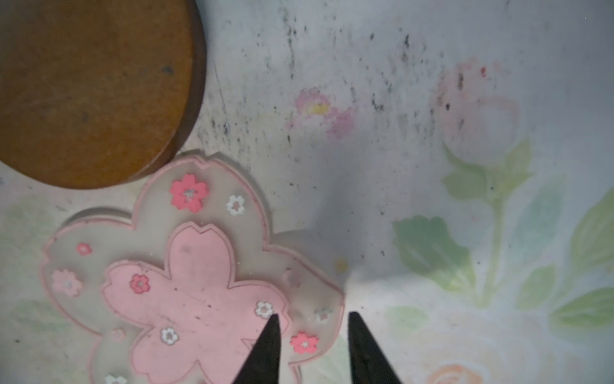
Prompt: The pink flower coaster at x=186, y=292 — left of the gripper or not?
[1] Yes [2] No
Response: [1]

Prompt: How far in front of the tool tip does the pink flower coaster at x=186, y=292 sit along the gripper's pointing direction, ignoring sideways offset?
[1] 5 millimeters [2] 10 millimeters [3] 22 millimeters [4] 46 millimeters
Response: [3]

